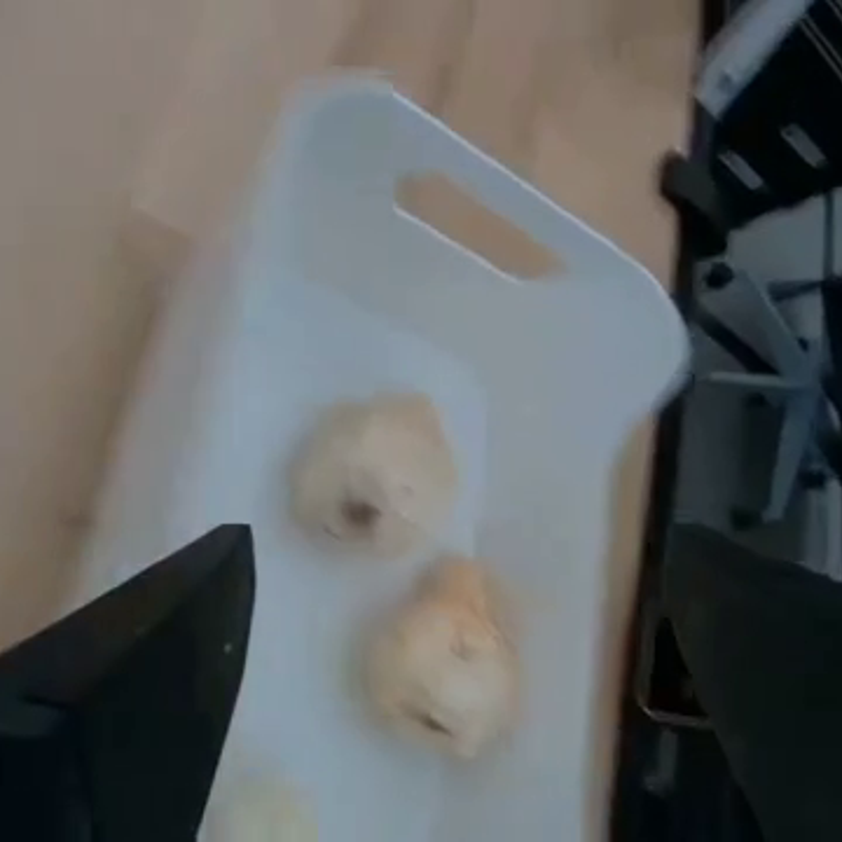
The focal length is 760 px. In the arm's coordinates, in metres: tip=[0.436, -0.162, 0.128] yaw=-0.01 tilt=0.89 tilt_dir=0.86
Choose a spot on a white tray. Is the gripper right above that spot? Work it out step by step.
White tray: pixel (337, 307)
Where the gripper would land: (158, 601)
Error right in the image ≈ 0.048 m
Error up in the image ≈ 0.094 m
Image right, in the arm's axes = (cos(yaw), sin(yaw)) = (cos(-0.01), sin(-0.01)) = (1.000, -0.010)
Image up, in the arm's axes = (-sin(yaw), cos(yaw)) = (0.010, 1.000)
Move = error right × image right + error up × image up = 0.048 × (1.000, -0.010) + 0.094 × (0.010, 1.000) = (0.049, 0.094) m
Target = tip + move = (0.436, -0.162) + (0.049, 0.094) = (0.485, -0.068) m
Distance to move = √(0.049² + 0.094²) = 0.106 m
Lined up (within 0.02 m)? 0.106 ≥ 0.02, so no
